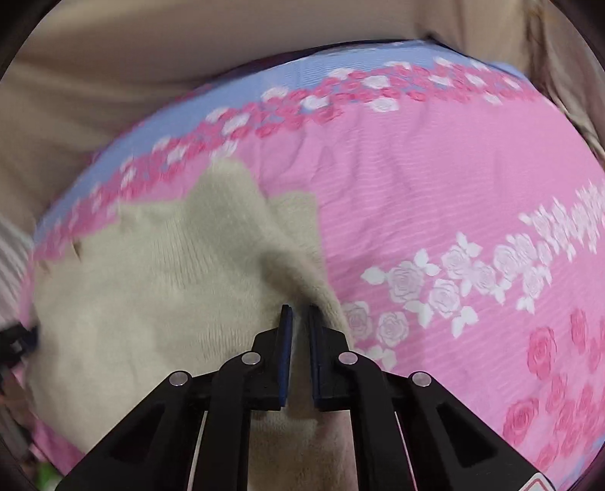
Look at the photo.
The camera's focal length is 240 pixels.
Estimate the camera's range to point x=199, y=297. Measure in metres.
0.141
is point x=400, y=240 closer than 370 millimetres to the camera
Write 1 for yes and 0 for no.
1
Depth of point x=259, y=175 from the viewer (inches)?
8.1
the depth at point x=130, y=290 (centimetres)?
15.7
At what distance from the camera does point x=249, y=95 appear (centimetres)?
29.9
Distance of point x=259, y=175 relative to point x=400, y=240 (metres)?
0.133
